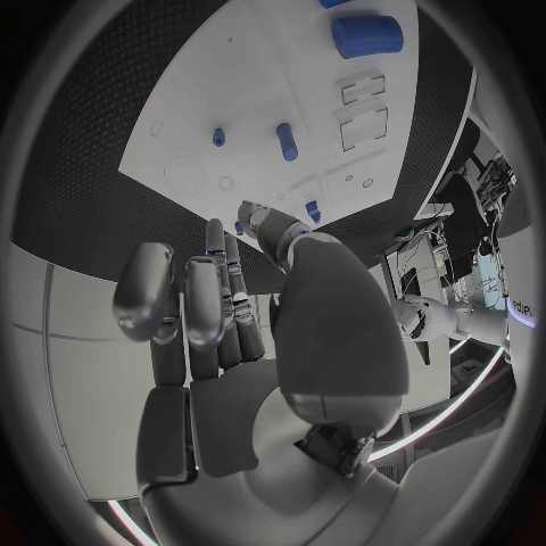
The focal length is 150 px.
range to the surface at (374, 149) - 175 millimeters.
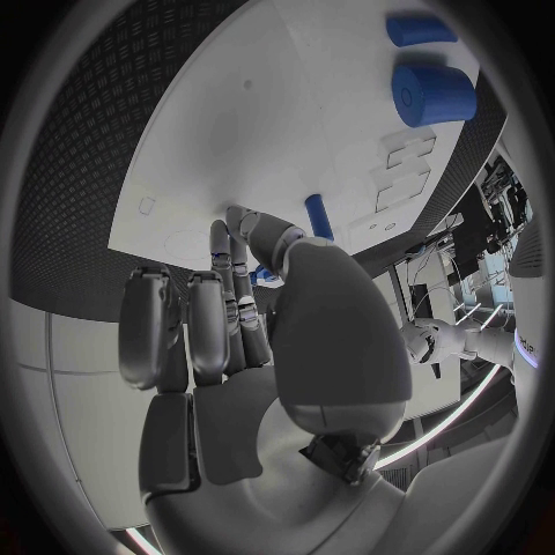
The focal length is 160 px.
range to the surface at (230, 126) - 78 millimeters.
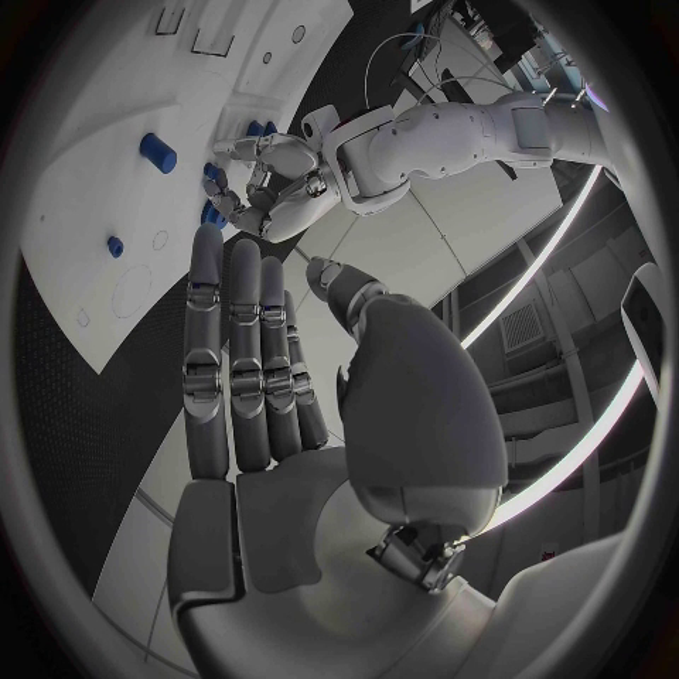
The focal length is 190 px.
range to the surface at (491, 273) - 2065 millimeters.
